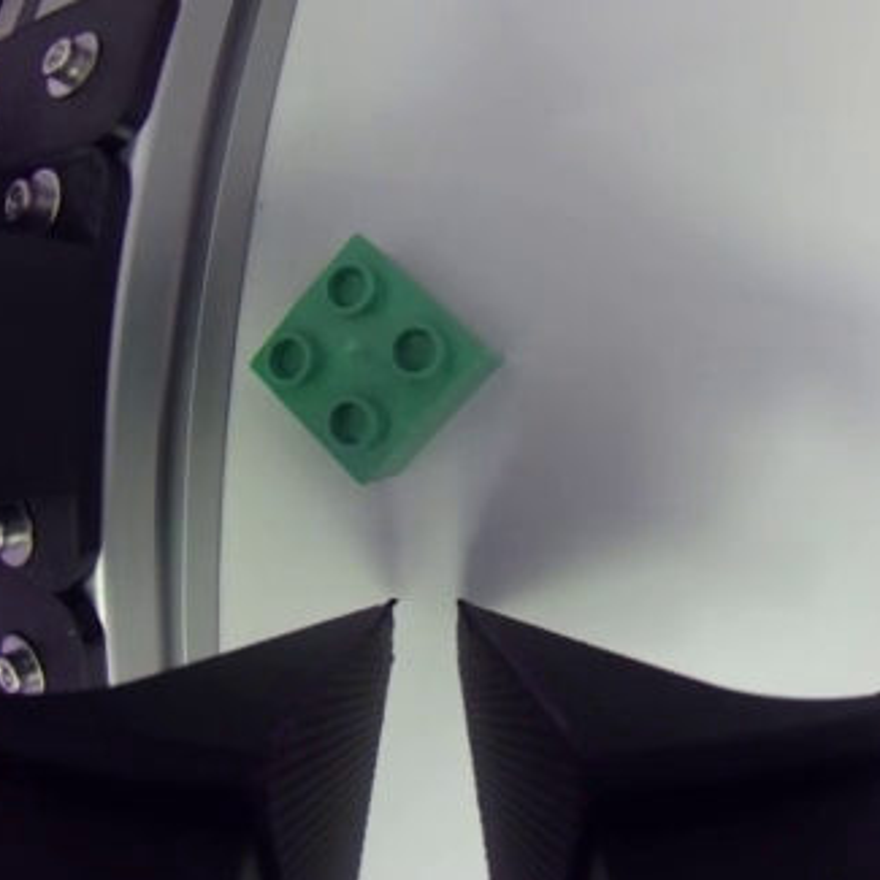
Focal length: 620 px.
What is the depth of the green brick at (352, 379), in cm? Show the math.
True size ≈ 3.2 cm
Endpoints: (308, 429), (430, 295)
Size in the image = √((430 − 308)² + (429 − 295)²) = 181 px
Distance from the camera = focal length × true size / size in the image = 620 × 3.2 / 181 = 11.0 cm
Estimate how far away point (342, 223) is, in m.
0.122
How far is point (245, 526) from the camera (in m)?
0.134
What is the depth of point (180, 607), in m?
0.124
